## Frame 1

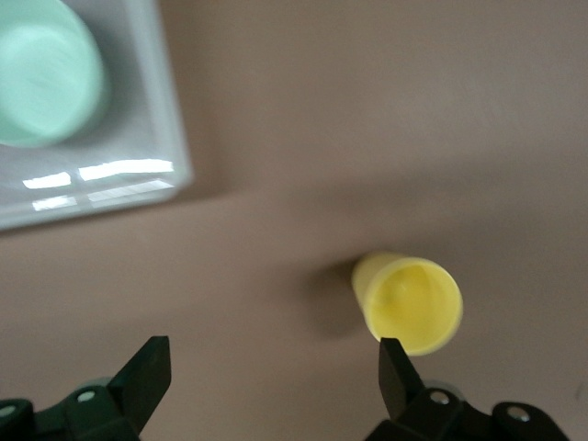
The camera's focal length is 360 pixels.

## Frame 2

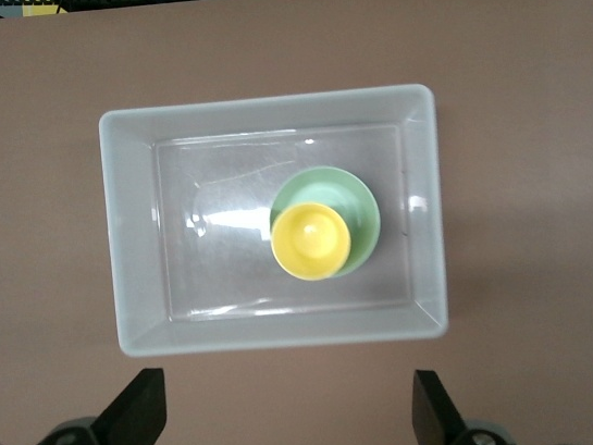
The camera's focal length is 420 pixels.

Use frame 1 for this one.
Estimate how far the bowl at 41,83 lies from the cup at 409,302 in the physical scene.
15.1 inches
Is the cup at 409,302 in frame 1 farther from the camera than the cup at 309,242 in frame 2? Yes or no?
no
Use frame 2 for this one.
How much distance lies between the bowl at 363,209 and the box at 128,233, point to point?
10.0 inches
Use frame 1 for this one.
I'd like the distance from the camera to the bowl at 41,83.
12.2 inches
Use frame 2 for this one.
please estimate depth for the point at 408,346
19.4 inches
